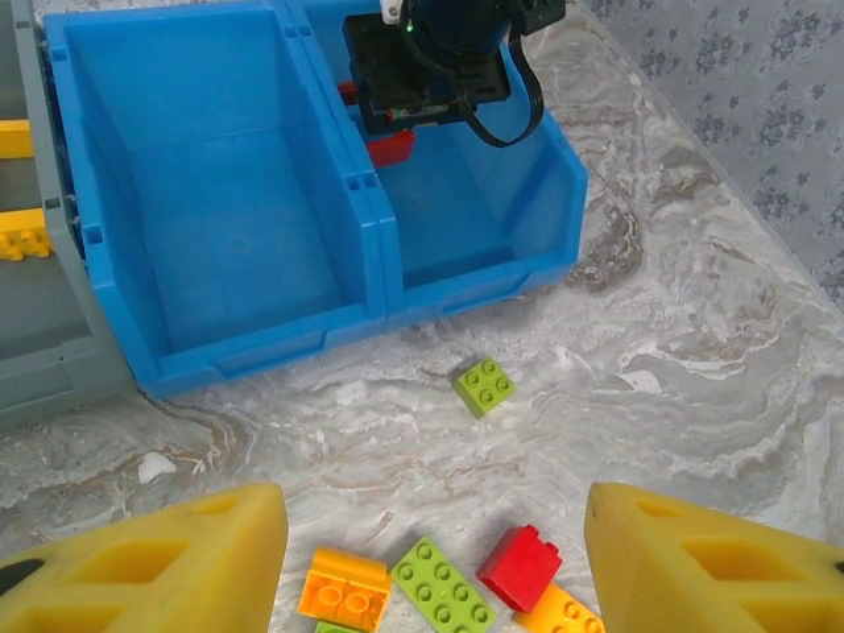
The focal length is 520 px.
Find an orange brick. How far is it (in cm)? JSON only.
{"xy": [346, 588], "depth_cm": 29.3}
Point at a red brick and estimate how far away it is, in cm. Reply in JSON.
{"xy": [521, 569], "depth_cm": 31.1}
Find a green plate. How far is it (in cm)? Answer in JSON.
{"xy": [442, 586], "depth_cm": 31.1}
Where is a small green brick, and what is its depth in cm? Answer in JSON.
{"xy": [484, 385], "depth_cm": 37.1}
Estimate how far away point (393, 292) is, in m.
0.33
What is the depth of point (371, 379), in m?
0.38
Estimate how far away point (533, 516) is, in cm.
35.7
